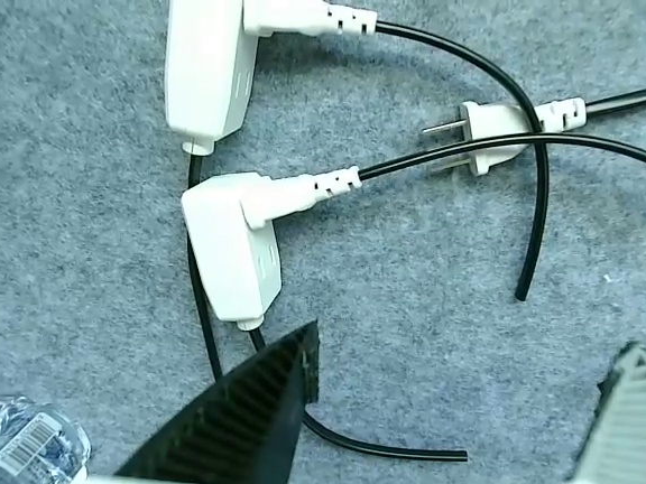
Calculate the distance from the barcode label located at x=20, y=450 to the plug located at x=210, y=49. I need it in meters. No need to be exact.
roughly 0.18 m
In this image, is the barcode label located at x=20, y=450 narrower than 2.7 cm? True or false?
true
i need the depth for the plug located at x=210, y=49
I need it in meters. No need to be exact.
roughly 0.15 m
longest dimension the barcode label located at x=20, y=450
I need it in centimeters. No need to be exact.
roughly 3 cm
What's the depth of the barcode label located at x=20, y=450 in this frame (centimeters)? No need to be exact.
roughly 21 cm
